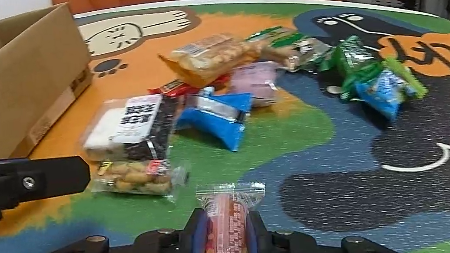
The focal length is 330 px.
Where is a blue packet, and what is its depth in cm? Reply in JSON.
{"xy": [221, 116], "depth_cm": 22.9}
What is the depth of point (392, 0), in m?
2.29
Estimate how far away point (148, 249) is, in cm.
8.4
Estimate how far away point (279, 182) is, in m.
0.20
